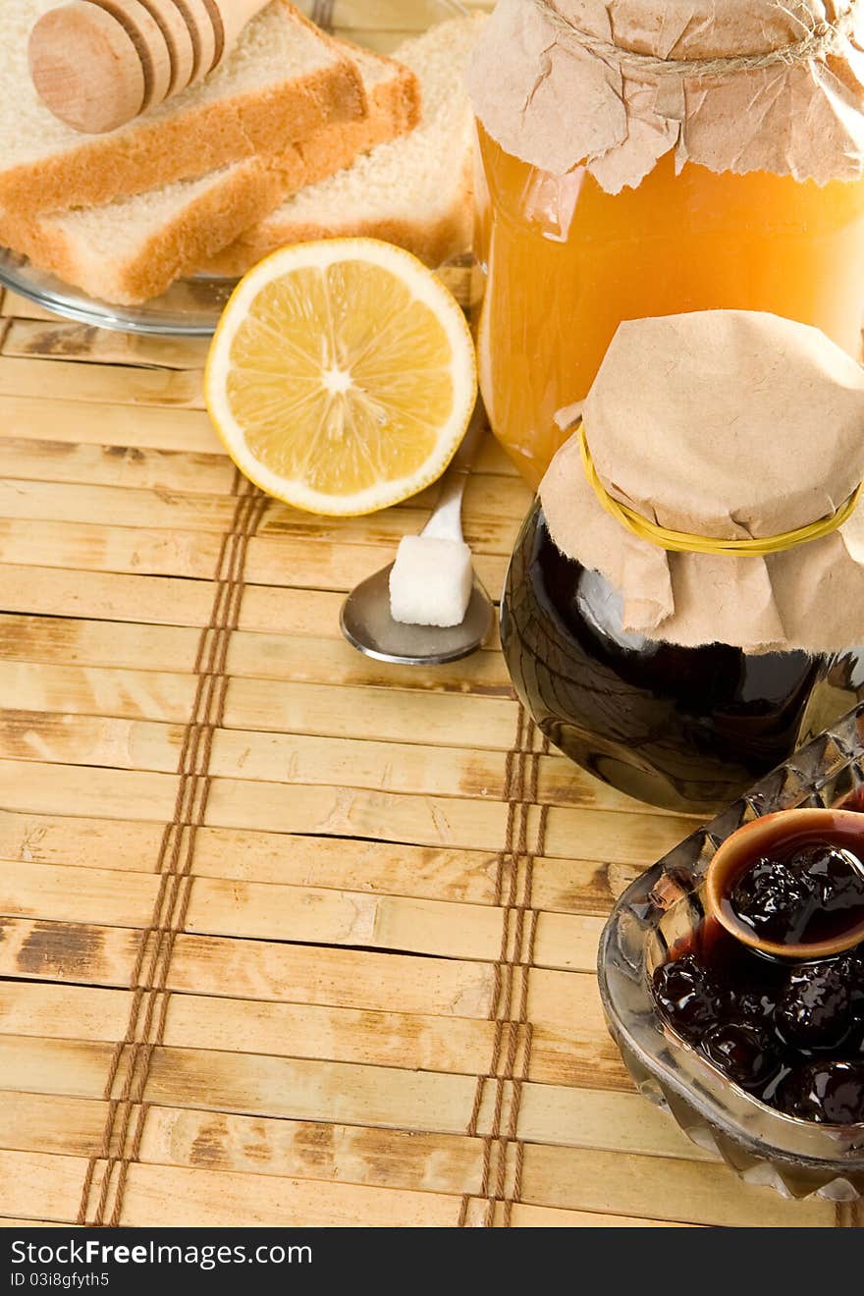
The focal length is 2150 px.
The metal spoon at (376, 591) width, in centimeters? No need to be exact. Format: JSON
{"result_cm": 3}
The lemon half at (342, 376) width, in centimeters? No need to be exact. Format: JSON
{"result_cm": 6}
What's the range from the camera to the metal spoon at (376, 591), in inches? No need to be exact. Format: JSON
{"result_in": 19}
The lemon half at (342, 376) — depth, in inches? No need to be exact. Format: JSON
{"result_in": 20}
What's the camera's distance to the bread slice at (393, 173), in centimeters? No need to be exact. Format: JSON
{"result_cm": 55}
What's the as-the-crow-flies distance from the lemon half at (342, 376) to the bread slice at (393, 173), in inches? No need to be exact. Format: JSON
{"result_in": 3}
